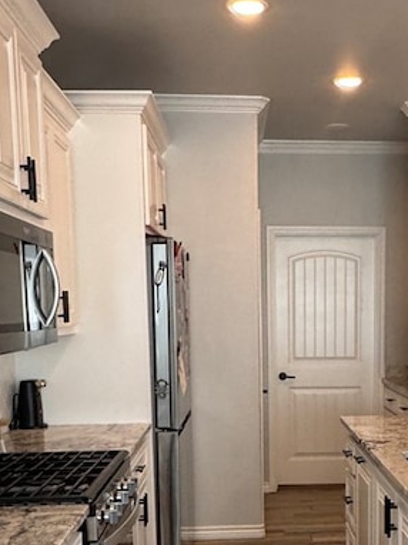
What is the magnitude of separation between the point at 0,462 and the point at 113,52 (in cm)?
204

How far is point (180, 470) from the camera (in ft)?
12.8

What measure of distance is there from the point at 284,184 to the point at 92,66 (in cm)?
230

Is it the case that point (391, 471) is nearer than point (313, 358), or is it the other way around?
point (391, 471)

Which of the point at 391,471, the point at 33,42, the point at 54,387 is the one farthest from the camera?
the point at 54,387

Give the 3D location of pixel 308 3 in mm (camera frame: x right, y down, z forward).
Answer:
(423, -1038, 3205)

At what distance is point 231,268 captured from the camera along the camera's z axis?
4.68 m

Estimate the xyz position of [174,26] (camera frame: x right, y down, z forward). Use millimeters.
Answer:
(-107, -1018, 3514)

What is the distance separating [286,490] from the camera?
5912 mm

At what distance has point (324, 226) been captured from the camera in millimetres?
6060

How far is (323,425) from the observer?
19.9 feet

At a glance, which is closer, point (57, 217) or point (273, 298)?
point (57, 217)

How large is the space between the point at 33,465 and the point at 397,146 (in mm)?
4234

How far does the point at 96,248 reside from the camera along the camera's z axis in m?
3.73

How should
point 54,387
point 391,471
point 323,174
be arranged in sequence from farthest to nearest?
point 323,174, point 54,387, point 391,471

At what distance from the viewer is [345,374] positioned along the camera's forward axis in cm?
608

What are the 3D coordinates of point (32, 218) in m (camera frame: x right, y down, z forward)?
(-0.59, -0.17, 2.87)

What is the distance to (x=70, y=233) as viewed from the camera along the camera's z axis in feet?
11.8

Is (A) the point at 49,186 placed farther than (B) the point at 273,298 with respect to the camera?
No

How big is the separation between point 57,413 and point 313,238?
3.03m

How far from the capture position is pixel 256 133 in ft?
15.5

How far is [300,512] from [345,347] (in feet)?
4.88

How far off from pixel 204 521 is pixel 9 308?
2678 mm
